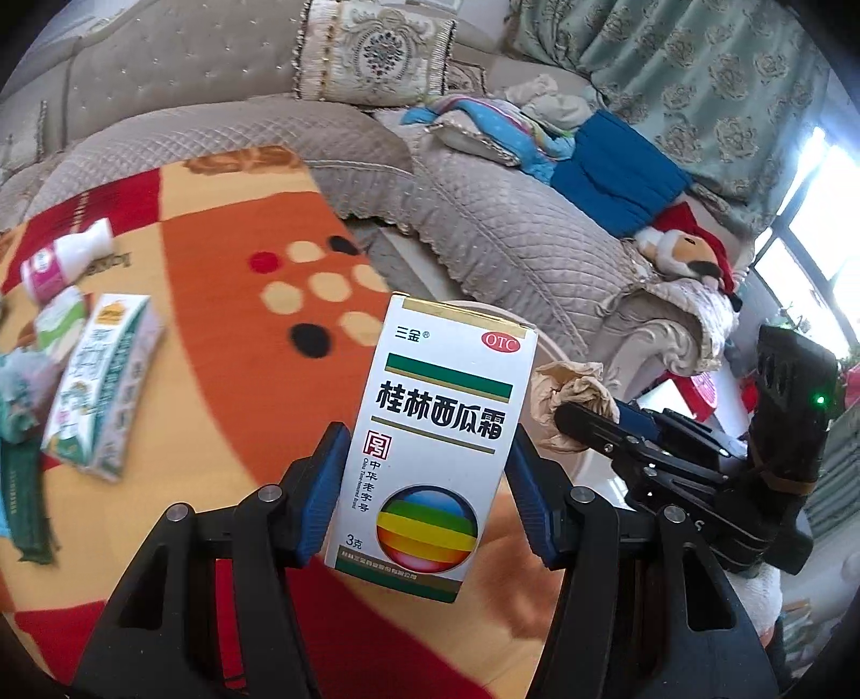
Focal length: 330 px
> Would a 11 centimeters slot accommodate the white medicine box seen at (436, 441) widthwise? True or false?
True
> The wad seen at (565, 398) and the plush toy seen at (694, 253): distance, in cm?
94.2 centimeters
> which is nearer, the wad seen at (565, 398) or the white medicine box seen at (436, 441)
The white medicine box
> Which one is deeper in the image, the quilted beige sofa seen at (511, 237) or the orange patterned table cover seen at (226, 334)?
The quilted beige sofa
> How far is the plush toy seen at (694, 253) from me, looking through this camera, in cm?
70.6 centimeters
